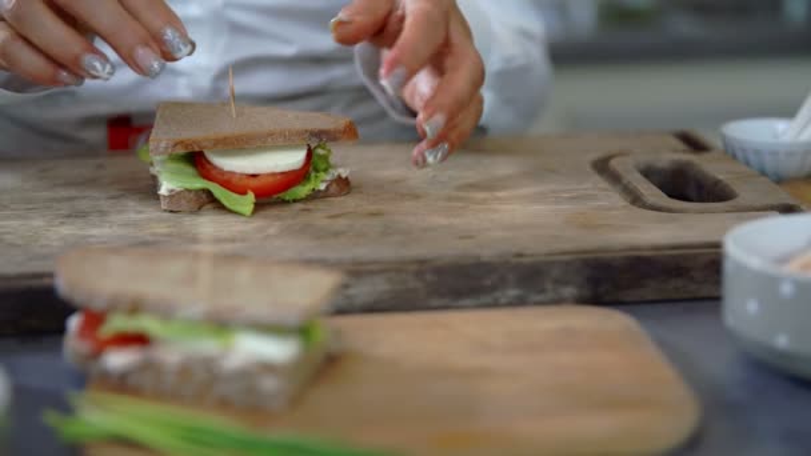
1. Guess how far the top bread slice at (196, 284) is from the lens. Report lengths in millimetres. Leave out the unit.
714
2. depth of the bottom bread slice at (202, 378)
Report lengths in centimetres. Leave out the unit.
69.7
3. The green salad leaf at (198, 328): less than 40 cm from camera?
no
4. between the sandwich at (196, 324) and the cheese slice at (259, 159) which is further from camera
cheese slice
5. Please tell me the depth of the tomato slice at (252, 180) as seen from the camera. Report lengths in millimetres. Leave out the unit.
960
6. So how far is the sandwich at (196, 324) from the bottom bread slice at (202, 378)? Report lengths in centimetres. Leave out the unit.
2.2
